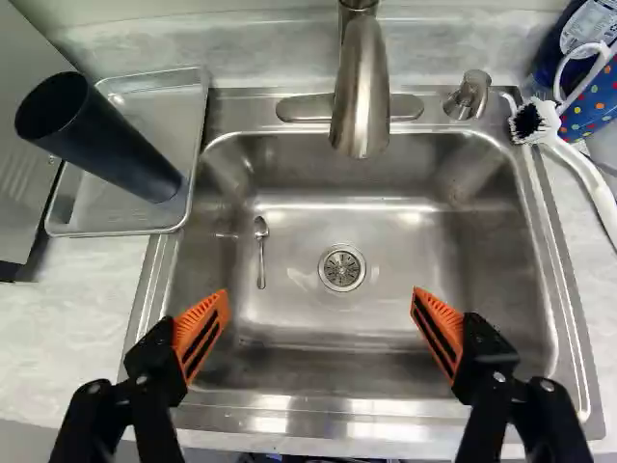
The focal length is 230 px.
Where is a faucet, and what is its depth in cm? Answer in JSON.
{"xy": [362, 95], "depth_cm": 17.9}
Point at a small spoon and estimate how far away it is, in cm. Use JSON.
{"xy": [259, 252], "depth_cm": 56.2}
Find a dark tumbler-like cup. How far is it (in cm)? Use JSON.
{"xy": [121, 149], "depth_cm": 26.9}
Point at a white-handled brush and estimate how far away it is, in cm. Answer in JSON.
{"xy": [578, 169], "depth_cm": 35.0}
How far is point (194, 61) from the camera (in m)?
0.416
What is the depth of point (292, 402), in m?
0.292
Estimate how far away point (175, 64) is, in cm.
42.0
